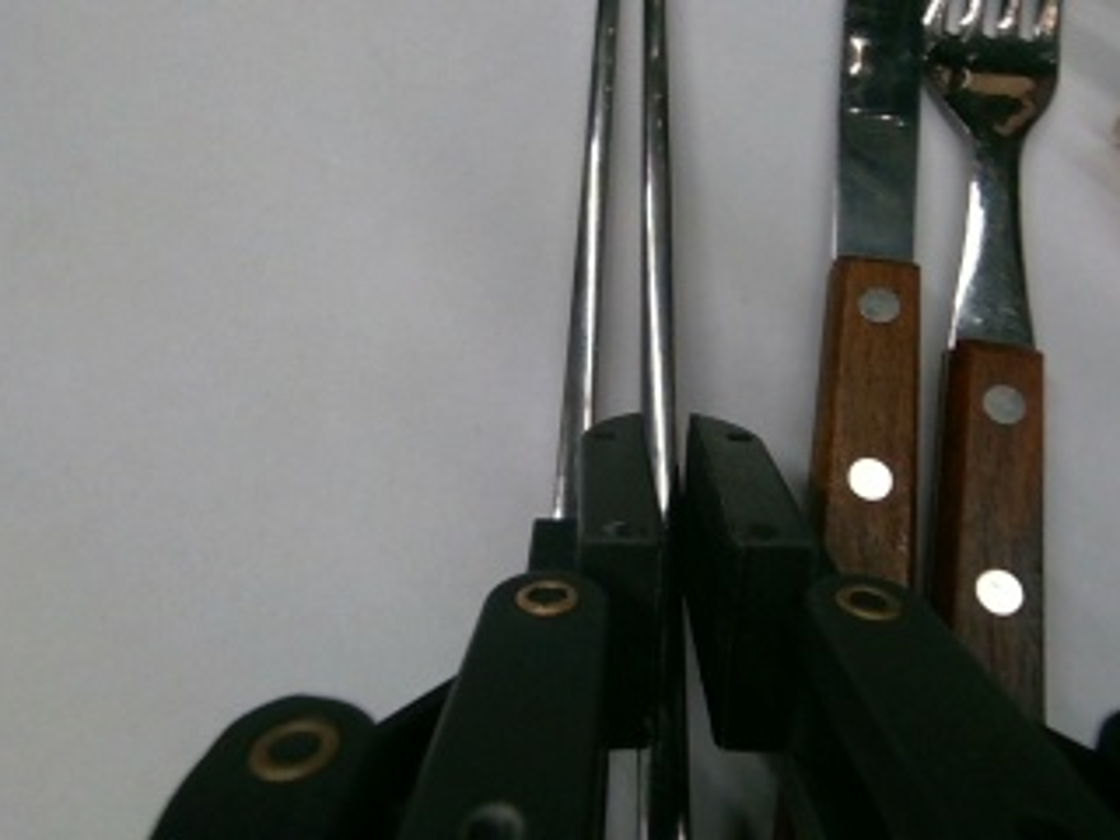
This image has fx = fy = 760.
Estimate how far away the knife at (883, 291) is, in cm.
11.4
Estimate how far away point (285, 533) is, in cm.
11.7
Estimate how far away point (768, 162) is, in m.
0.13
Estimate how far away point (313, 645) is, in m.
0.11
